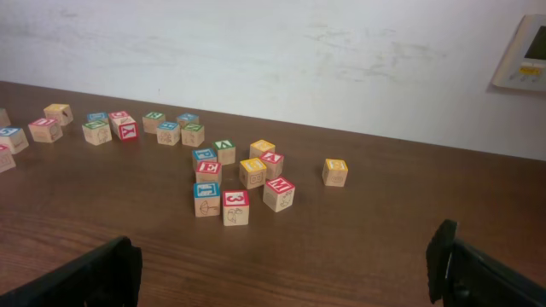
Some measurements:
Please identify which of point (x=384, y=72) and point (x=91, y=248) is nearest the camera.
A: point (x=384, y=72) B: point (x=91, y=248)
B
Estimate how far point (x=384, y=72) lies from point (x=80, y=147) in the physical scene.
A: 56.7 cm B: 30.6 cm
A
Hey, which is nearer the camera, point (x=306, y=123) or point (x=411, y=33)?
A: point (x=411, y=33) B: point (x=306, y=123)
A
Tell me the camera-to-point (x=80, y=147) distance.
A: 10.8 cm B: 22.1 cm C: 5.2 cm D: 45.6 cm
D
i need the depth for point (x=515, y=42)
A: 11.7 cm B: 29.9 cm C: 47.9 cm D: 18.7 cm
C
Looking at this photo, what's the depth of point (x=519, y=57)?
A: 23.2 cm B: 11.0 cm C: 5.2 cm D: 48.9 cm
D
